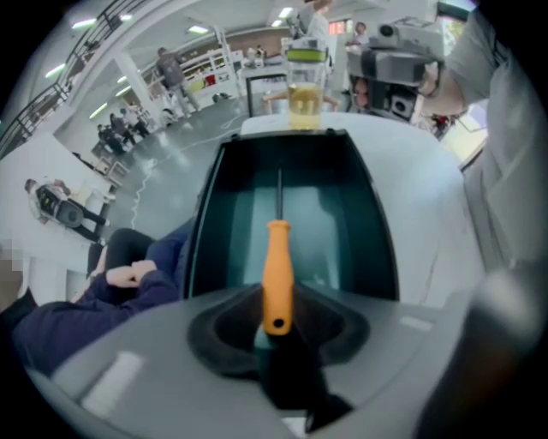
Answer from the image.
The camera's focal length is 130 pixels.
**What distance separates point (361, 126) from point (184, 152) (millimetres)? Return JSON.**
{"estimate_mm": 2051}

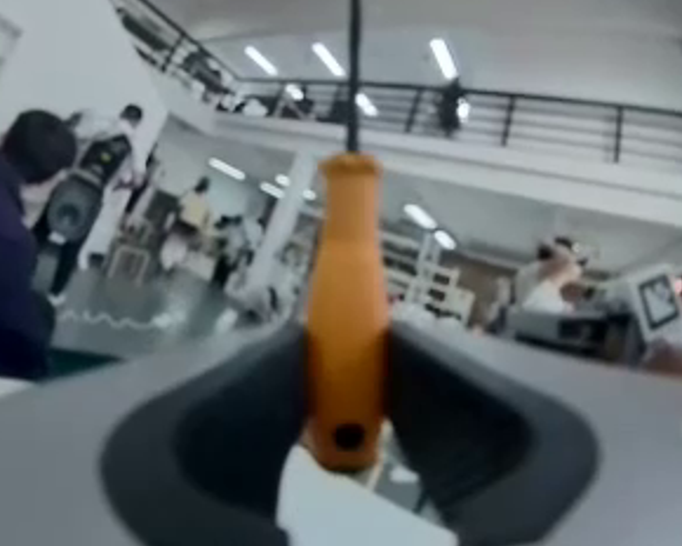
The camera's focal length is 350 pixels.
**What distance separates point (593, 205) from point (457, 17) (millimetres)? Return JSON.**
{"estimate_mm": 3295}

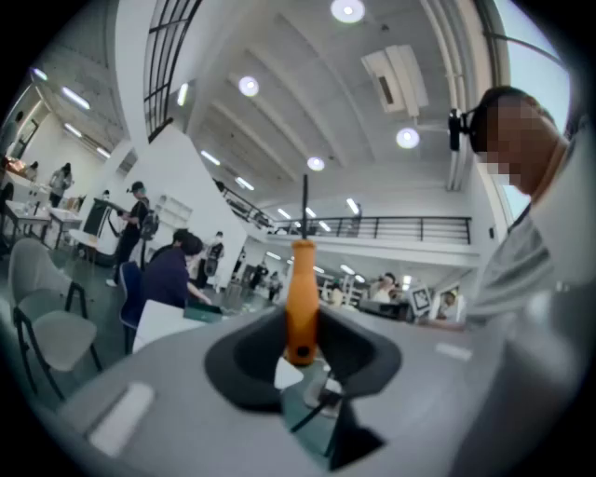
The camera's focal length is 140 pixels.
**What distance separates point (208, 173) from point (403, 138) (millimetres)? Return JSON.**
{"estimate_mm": 5217}

